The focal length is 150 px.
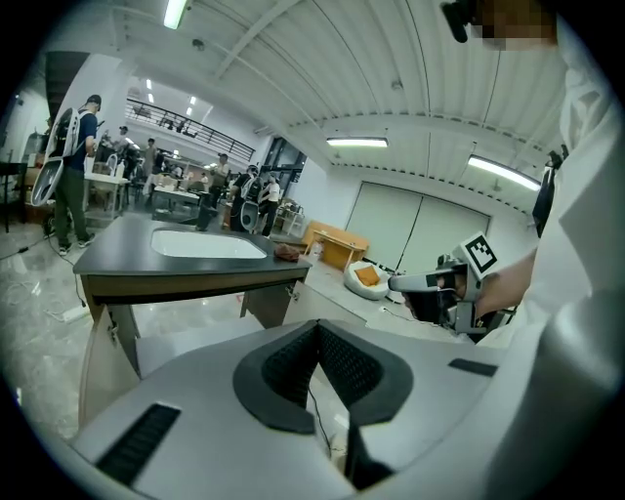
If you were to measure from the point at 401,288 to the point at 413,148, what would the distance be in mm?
3200

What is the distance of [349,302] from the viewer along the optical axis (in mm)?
2173

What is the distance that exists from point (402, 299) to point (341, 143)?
3.35 m

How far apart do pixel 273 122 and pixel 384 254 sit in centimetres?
404.6

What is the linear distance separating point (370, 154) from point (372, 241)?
7.156 feet

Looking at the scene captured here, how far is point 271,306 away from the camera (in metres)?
0.83

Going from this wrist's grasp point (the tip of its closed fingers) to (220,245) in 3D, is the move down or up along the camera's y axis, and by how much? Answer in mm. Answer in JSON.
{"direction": "up", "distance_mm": 62}

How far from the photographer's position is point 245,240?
2.385 feet

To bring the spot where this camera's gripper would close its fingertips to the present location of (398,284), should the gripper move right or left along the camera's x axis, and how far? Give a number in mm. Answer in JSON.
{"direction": "right", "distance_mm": 130}

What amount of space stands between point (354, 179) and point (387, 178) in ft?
3.06

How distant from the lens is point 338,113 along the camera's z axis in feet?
6.74

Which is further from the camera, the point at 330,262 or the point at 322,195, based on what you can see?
the point at 322,195

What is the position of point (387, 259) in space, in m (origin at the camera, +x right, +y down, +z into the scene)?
(1.833, 0.304, 3.562)

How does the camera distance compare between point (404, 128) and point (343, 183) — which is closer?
point (404, 128)

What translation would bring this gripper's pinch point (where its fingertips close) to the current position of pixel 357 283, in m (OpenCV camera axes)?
(0.762, 0.607, 2.479)

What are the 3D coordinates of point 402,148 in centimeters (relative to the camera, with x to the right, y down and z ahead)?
(169.2, -191.5, 231.0)

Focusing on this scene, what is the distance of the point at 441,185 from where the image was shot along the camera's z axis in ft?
9.16

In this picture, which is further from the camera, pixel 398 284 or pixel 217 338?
pixel 217 338

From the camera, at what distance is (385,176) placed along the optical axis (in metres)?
3.58

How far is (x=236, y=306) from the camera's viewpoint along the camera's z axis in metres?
1.25

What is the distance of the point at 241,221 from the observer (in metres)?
2.33

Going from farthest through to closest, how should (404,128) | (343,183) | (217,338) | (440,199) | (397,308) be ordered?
(343,183)
(440,199)
(397,308)
(404,128)
(217,338)

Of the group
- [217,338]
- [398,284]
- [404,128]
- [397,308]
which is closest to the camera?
[398,284]

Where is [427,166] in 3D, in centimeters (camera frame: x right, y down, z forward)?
(238.6, -173.4, 248.1)

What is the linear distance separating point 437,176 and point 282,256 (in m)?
3.91

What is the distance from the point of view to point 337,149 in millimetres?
3374

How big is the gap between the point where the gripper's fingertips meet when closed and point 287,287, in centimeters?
67.3
